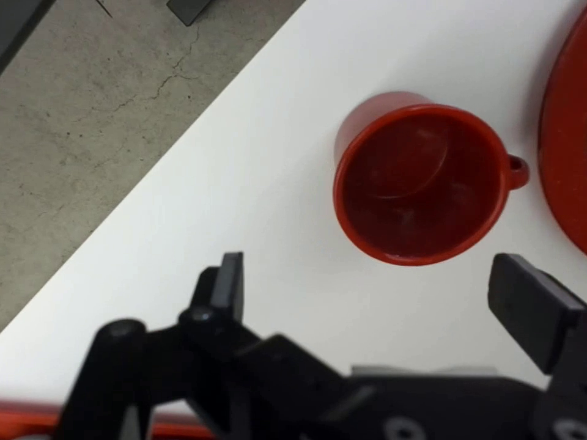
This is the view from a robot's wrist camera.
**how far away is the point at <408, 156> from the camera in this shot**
roughly 29.6 cm

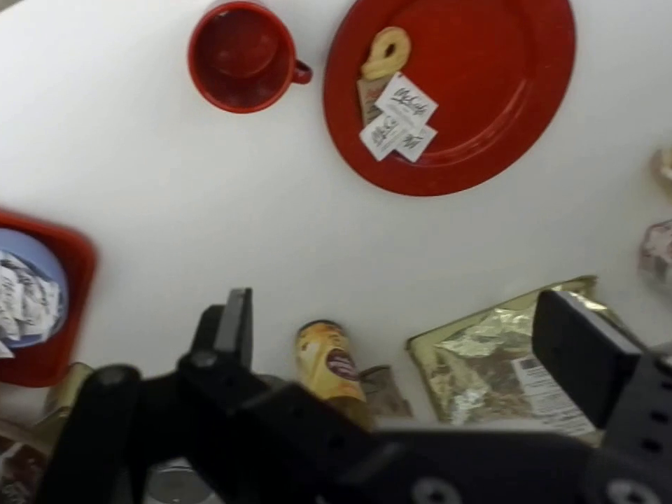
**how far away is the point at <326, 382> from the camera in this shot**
roughly 60.7 cm

